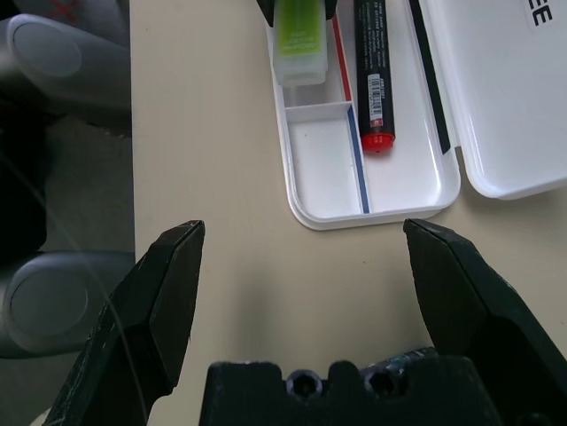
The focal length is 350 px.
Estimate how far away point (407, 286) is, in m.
0.179
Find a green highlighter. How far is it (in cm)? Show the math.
Position in the image: (299, 24)
Opposite edges: (274, 43), (326, 43)
Size in pixels = 326 - 274 = 52 px
Physical size: about 2.4 cm
Depth = focal length * physical size / size in pixels = 350 * 2.4 / 52 = 16.2 cm
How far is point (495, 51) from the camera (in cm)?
16.9
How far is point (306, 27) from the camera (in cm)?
15.9
